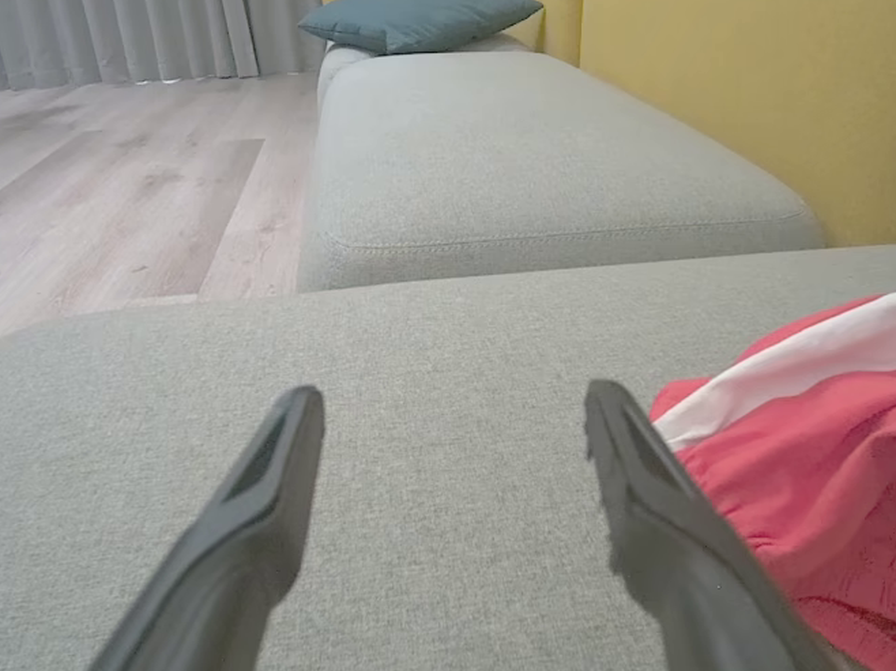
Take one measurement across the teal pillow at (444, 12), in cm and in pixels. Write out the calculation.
Physical span ≈ 65.0 cm
Endpoints: (300, 26), (541, 4)
Apparent span = √((541 - 300)² + (26 - 4)²) = 242 px
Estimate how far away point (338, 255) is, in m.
0.66
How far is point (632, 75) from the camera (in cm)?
127.0
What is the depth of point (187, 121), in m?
2.62
